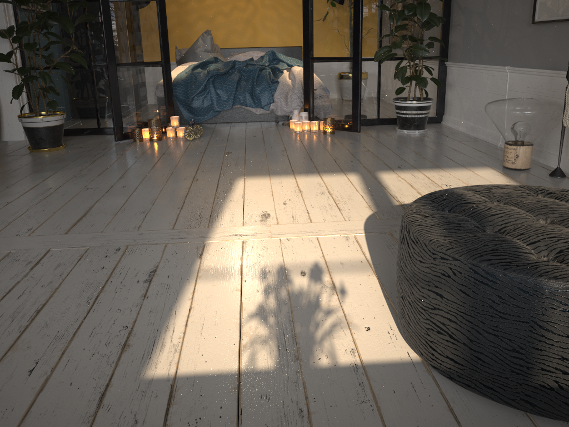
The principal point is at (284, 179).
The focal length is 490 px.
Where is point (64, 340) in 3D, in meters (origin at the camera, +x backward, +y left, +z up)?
(-1.38, 0.62, -0.45)

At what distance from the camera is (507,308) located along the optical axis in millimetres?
1003

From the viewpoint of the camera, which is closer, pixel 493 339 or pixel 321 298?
pixel 493 339

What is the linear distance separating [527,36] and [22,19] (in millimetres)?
4171

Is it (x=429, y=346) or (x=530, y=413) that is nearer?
(x=530, y=413)

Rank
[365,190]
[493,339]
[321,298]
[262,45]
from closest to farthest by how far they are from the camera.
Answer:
[493,339] < [321,298] < [365,190] < [262,45]

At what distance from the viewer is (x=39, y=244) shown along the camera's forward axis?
207 cm

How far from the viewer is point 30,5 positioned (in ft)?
14.4

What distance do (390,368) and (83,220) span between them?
1.70 m

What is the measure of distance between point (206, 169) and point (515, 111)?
6.34 feet

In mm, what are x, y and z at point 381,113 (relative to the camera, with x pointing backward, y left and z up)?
(-4859, -958, 654)

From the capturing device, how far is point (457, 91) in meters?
4.57

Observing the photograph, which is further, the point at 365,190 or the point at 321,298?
the point at 365,190

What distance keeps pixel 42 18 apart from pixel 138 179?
6.13ft

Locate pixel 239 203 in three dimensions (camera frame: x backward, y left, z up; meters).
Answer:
(-2.56, 0.23, -0.12)

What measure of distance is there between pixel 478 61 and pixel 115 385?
386 cm

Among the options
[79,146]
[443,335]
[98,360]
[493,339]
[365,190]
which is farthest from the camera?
[79,146]

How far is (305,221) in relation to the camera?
7.45ft

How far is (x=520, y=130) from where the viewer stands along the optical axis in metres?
2.92

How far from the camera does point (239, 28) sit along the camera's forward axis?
709cm

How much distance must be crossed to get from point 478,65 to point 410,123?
2.37ft

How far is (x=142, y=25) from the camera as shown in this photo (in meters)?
4.31

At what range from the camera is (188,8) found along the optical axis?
22.9 feet
